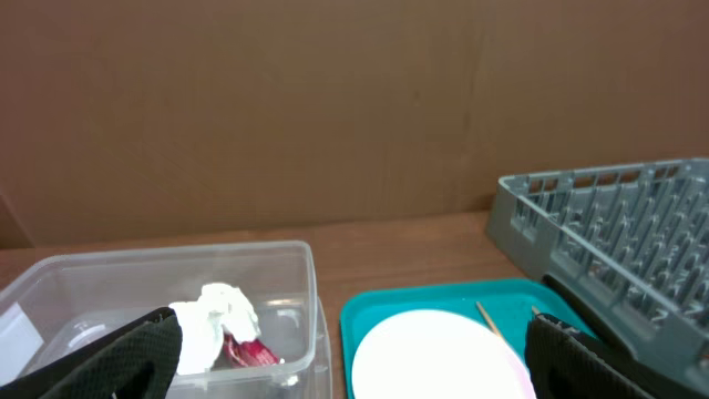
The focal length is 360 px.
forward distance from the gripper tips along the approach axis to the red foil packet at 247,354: 209 mm
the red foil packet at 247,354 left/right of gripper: left
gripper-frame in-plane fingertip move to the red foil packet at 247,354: 119 mm to the left, 253 mm down
